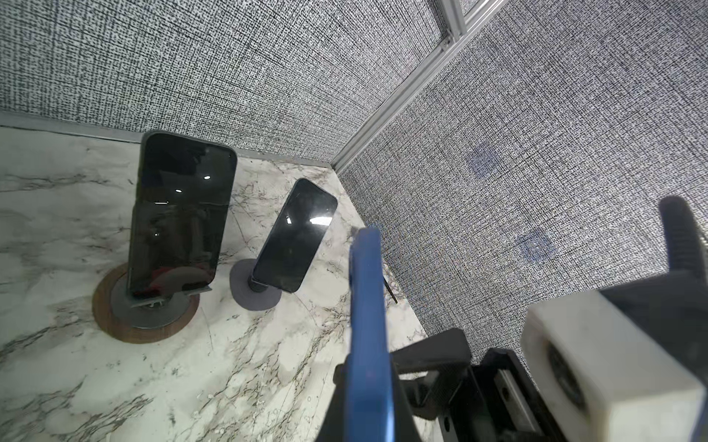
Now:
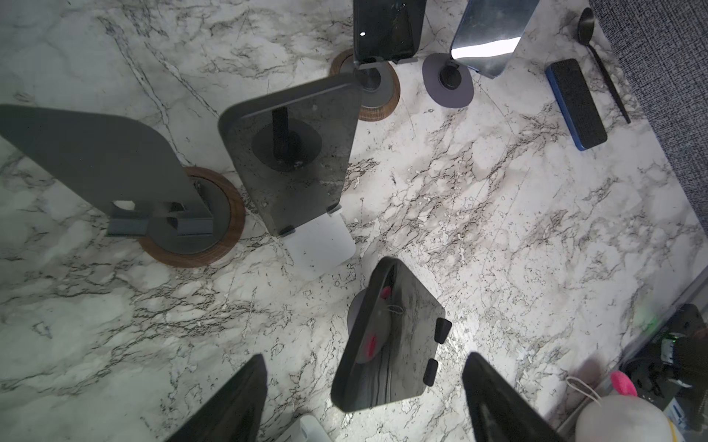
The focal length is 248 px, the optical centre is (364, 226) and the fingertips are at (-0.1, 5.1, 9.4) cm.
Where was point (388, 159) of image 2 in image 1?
[169, 389]
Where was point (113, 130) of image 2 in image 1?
out of view
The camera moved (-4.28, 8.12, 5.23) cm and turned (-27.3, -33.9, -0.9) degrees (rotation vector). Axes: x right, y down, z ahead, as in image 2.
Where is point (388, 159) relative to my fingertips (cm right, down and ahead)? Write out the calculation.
Match in image 1: (169, 389)
Lens distortion: small, but non-square pixels can throw off triangulation
Depth by eye: about 31.4 cm
Right of the camera: about 3.1 cm
Down from the camera: about -8.0 cm
From the fingertips = (right, down, depth) - fingertips = (3.1, -8.0, 31.4) - (-0.1, 5.1, 9.4) = (3.2, -13.1, 22.0) cm
Would the fingertips close on that exact spot? no
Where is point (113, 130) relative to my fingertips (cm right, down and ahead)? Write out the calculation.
Match in image 1: out of view, so can't triangulate
Depth by eye: about 12.0 cm
Right of the camera: about -12.2 cm
Down from the camera: about -4.4 cm
From the fingertips = (right, down, depth) - fingertips = (-12.2, -4.4, 12.0) - (-0.1, 5.1, 9.4) = (-12.1, -9.5, 2.6) cm
Would the fingertips close on that exact spot? no
